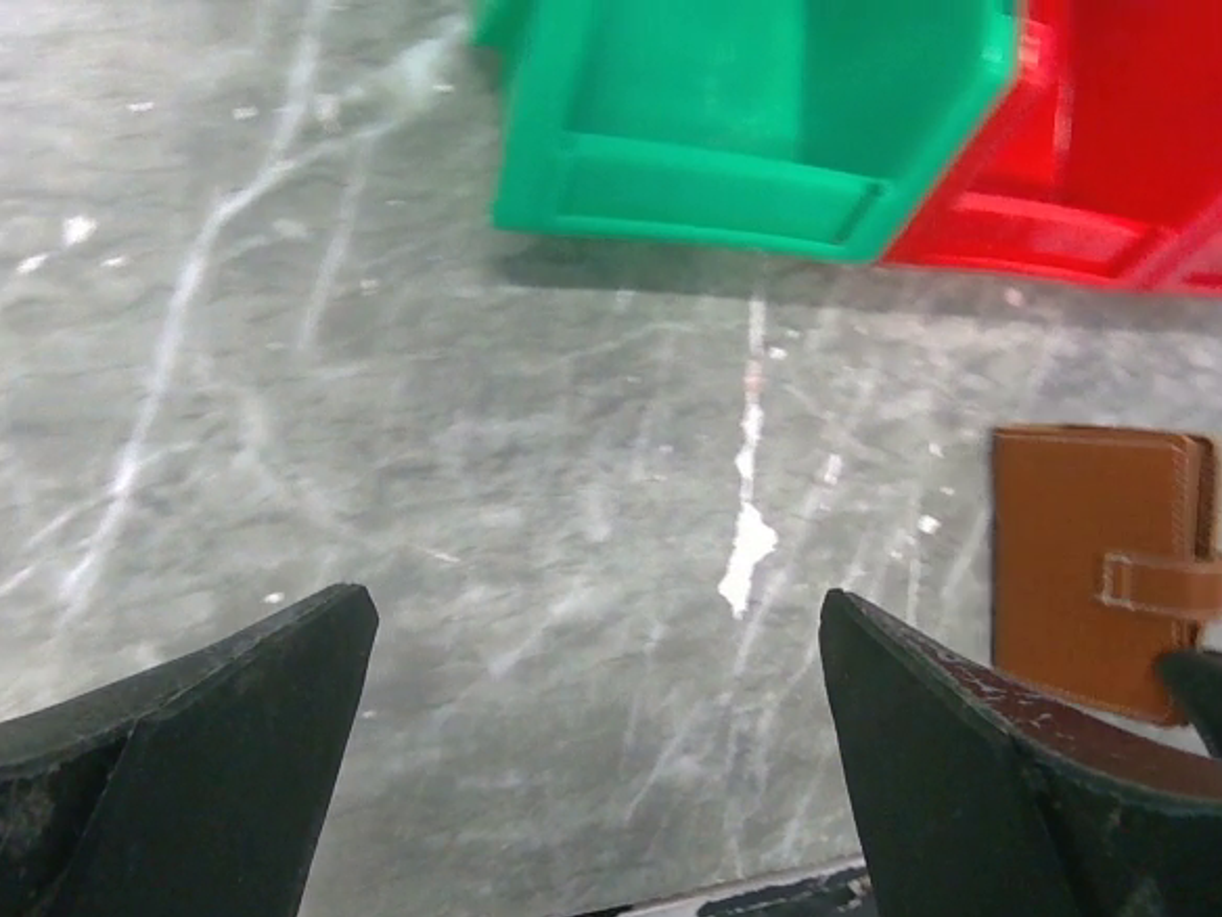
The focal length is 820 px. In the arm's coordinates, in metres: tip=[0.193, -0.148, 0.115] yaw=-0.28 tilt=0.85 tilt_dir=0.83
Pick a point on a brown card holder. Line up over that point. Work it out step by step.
Brown card holder: at (1114, 576)
Spot straight below the gripper: (475, 530)
Gap right in the picture ~ 0.211 m
Gap up in the picture ~ -0.024 m
Picture right, in the arm's axes = (cos(yaw), sin(yaw)) = (cos(-0.28), sin(-0.28)) = (0.961, -0.276)
Picture up, in the arm's axes = (-sin(yaw), cos(yaw)) = (0.276, 0.961)
Move = gap right * picture right + gap up * picture up = 0.211 * (0.961, -0.276) + (-0.024) * (0.276, 0.961) = (0.196, -0.081) m
Goal = tip + move = (0.193, -0.148) + (0.196, -0.081) = (0.389, -0.229) m
Length of the move = sqrt(0.196**2 + (-0.081)**2) = 0.212 m
Lined up already (within 0.02 m)? 0.212 >= 0.02, so no
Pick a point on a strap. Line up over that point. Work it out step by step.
Strap: at (1174, 587)
Spot straight below the gripper: (475, 530)
Gap right in the picture ~ 0.213 m
Gap up in the picture ~ -0.024 m
Picture right, in the arm's axes = (cos(yaw), sin(yaw)) = (cos(-0.28), sin(-0.28)) = (0.961, -0.276)
Picture up, in the arm's axes = (-sin(yaw), cos(yaw)) = (0.276, 0.961)
Move = gap right * picture right + gap up * picture up = 0.213 * (0.961, -0.276) + (-0.024) * (0.276, 0.961) = (0.198, -0.082) m
Goal = tip + move = (0.193, -0.148) + (0.198, -0.082) = (0.391, -0.230) m
Length of the move = sqrt(0.198**2 + (-0.082)**2) = 0.214 m
Lined up already (within 0.02 m)? 0.214 >= 0.02, so no
